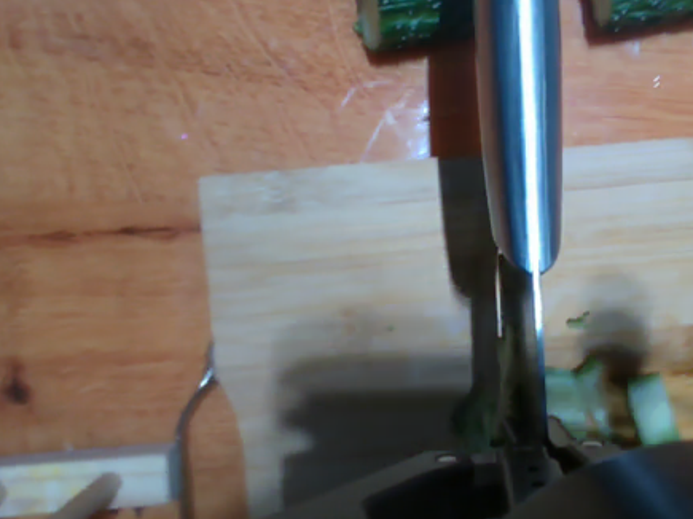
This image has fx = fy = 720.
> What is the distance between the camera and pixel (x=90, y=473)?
About 0.276 m
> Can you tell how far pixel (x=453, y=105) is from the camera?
About 0.291 m
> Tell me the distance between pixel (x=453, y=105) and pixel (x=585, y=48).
About 0.059 m
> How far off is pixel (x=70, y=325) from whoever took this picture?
About 0.296 m
